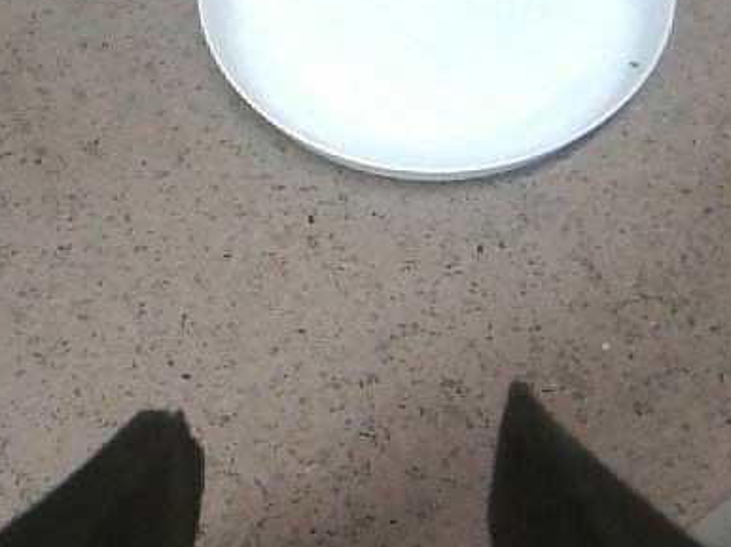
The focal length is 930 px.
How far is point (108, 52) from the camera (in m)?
0.375
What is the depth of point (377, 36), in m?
0.366
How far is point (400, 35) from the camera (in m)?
0.366
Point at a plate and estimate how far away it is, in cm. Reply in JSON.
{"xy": [434, 14], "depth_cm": 37.1}
